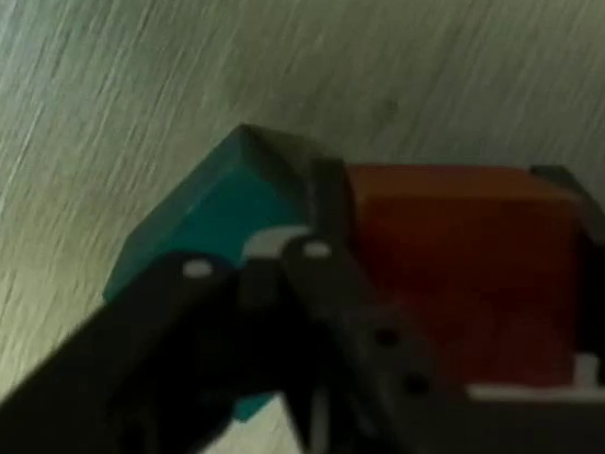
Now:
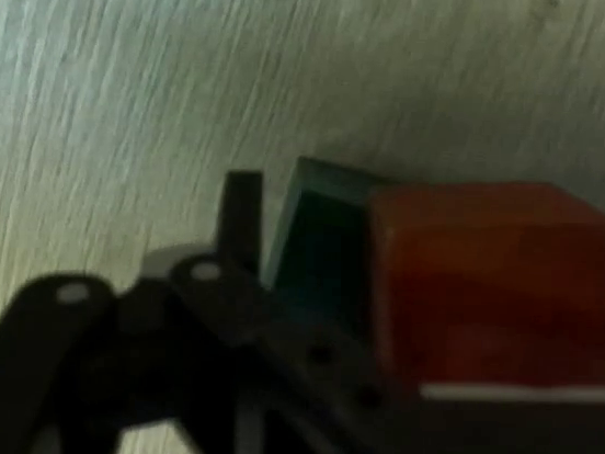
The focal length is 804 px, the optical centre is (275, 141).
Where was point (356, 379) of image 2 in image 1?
on the gripper
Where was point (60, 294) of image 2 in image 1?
on the gripper
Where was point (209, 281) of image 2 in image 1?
on the gripper
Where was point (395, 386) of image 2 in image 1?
on the gripper
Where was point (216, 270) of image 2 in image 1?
on the gripper
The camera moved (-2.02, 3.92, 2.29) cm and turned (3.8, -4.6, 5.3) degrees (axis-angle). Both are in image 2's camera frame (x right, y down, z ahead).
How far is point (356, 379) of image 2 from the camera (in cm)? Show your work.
Match in image 1: it moves with the camera, so can't triangulate
Depth by eye ≈ 9.0 cm
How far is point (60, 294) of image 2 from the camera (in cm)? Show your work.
Match in image 1: it moves with the camera, so can't triangulate
Depth by eye ≈ 11.1 cm
